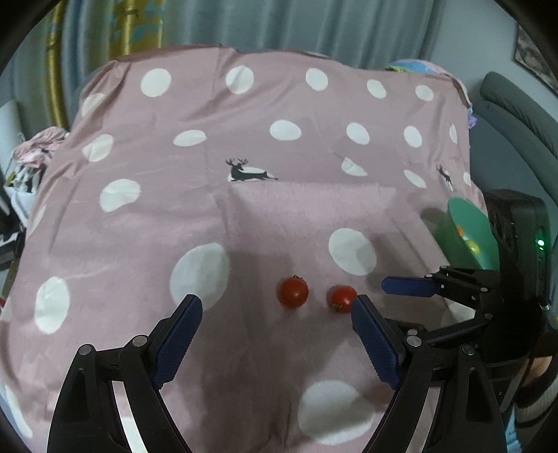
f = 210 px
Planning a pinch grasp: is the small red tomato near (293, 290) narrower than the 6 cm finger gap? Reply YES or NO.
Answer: YES
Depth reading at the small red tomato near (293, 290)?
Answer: 19.1 cm
